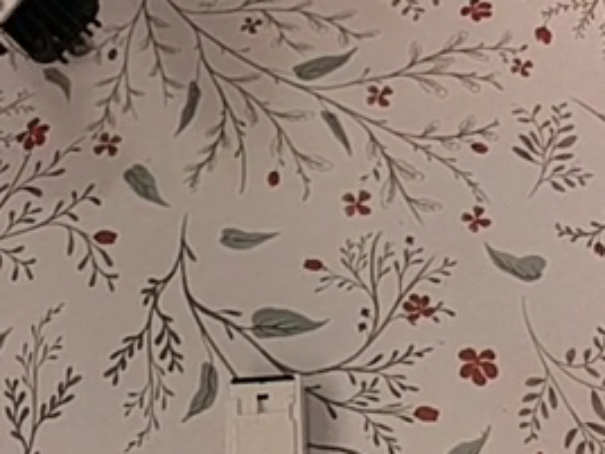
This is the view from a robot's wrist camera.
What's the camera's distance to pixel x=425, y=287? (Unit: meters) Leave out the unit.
0.327
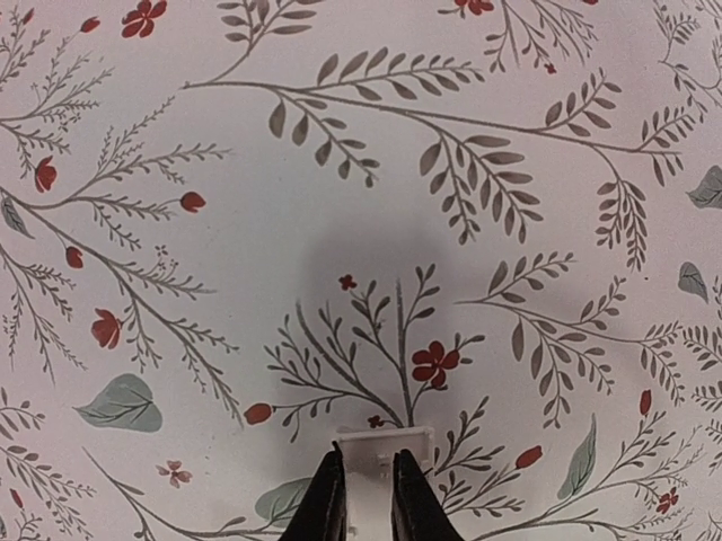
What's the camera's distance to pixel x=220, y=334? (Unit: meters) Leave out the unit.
0.098
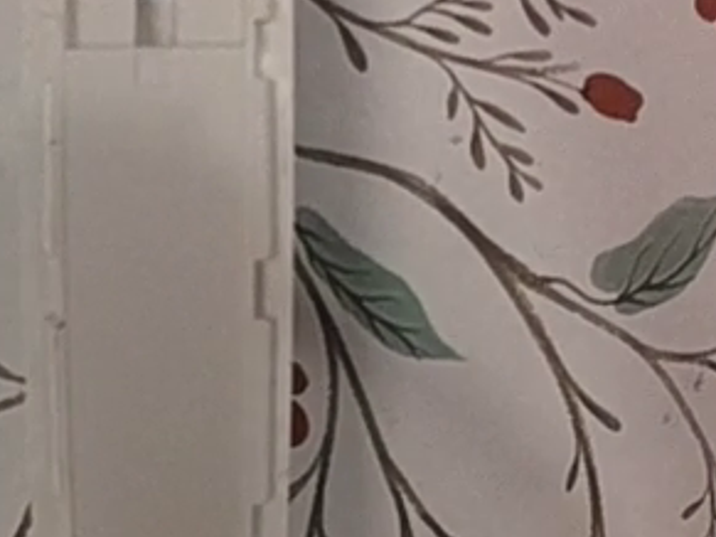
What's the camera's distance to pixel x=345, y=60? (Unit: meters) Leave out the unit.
0.110
